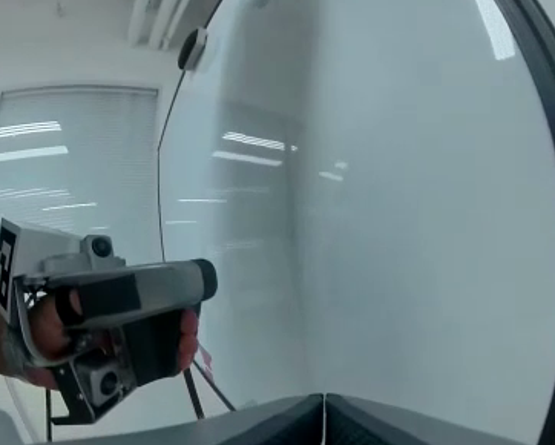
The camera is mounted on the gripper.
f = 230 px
closer to camera: point (529, 221) or point (253, 280)?
point (529, 221)
How far apart, point to point, are point (529, 221) and point (403, 121) (cm)?
~8.3 centimetres
Looking at this photo, is point (453, 181) or point (365, 198) farther from where the picture was taken?
point (365, 198)
Point (253, 280) is how far from point (453, 181) (cm)?
~23.1 centimetres
Which one is more in the foreground, point (377, 220) or point (433, 324)?
point (433, 324)
What is the distance between the camera and point (403, 121) (cm)?
~11.8 centimetres
how far is it point (433, 324) to point (365, 198)
I need it in cm.
~8.5 centimetres
